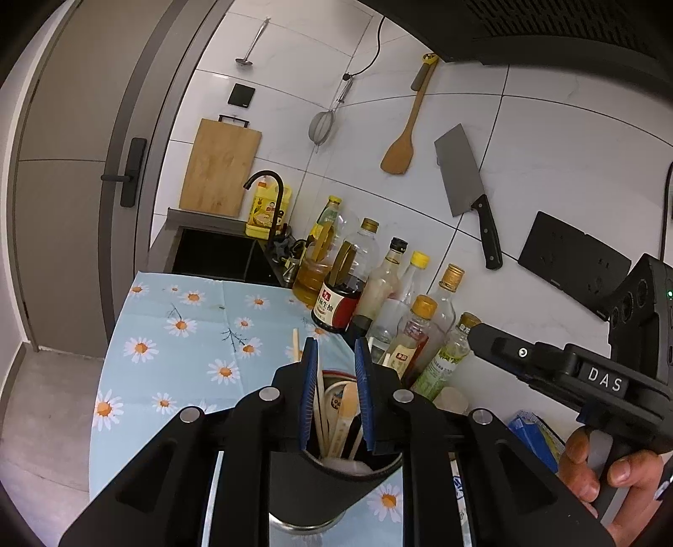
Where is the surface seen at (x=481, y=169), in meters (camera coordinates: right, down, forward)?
(0.257, -0.201, 0.384)

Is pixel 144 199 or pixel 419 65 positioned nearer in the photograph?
pixel 419 65

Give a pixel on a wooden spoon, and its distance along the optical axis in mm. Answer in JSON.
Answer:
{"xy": [347, 404], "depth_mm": 194}

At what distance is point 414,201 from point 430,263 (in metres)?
0.145

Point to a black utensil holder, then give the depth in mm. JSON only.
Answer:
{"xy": [332, 476], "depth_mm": 124}

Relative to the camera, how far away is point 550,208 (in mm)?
279

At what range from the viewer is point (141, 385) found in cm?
26.0

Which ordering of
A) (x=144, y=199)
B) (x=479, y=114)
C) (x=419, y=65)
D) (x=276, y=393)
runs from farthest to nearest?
(x=144, y=199) > (x=419, y=65) > (x=479, y=114) > (x=276, y=393)

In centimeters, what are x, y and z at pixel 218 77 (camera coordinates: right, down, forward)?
(-45.5, -77.2, 67.8)

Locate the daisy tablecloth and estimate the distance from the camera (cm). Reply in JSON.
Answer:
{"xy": [177, 337], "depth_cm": 37.8}

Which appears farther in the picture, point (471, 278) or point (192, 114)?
point (192, 114)

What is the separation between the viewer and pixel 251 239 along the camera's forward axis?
989mm

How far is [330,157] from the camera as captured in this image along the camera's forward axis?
2.844 feet

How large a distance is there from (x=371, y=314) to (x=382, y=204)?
10.71 inches

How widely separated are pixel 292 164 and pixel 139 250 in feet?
2.500

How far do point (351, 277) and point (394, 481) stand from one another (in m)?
0.400

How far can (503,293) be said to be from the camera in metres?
0.344

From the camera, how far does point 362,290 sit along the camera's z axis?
0.528 metres

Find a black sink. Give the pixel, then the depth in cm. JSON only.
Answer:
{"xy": [215, 257], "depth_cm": 94.7}

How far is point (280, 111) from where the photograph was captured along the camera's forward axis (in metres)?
0.860

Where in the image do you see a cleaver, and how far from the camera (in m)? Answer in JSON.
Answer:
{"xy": [463, 177], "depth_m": 0.405}

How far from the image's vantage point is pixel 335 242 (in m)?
0.622
